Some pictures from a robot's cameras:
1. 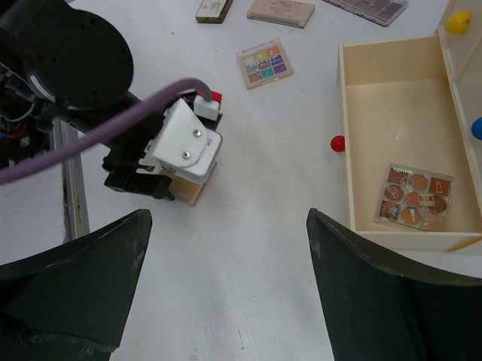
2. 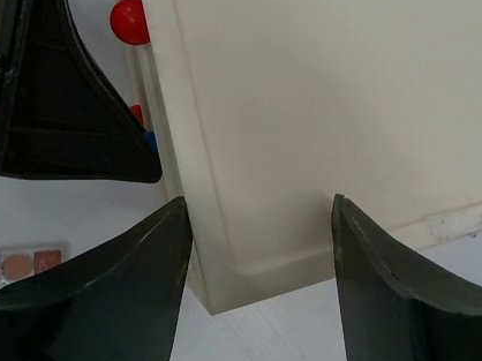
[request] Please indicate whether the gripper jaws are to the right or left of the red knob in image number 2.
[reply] right
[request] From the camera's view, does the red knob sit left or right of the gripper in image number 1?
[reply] right
